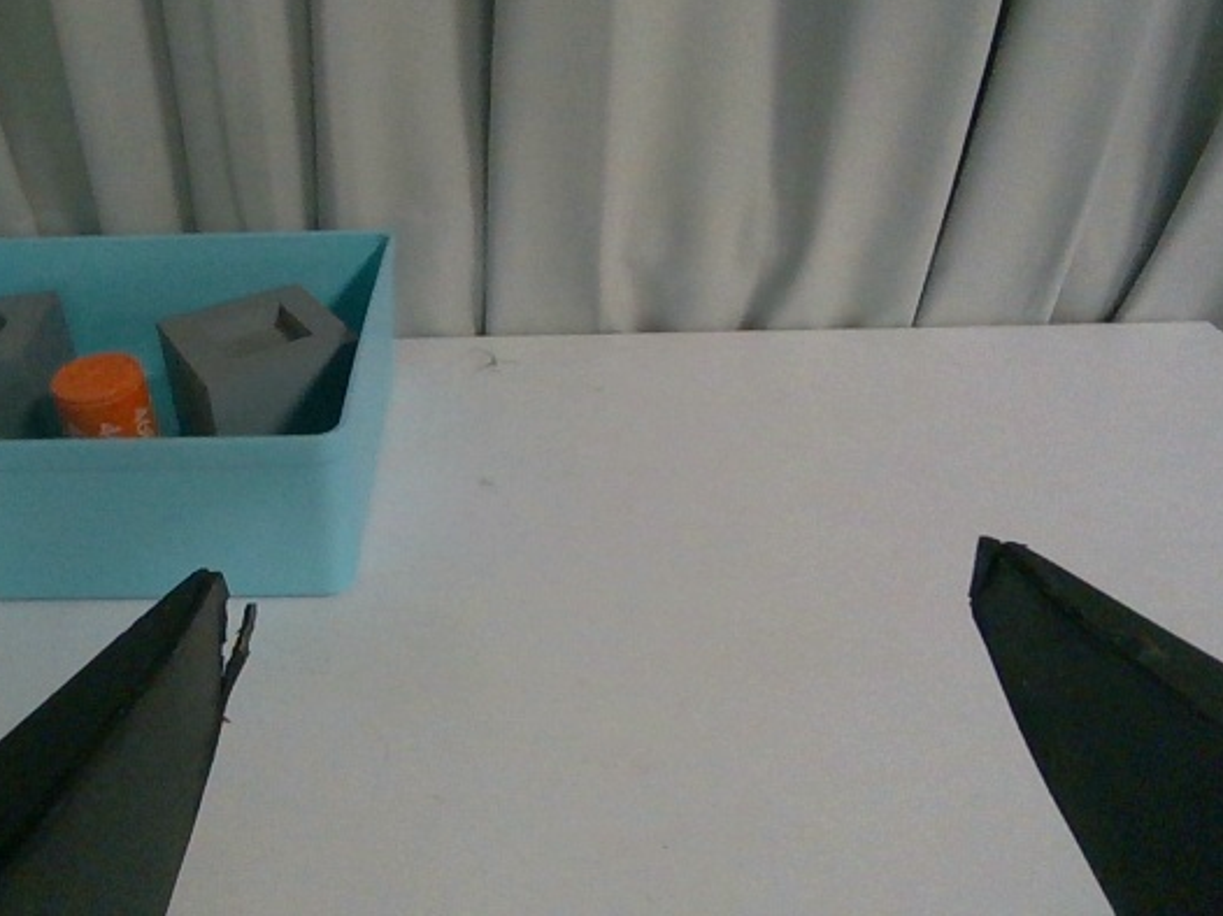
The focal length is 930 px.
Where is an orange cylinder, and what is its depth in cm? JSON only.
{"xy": [103, 398], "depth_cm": 47.6}
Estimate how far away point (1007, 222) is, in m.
0.634
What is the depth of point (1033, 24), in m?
0.552
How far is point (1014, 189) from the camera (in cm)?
61.8
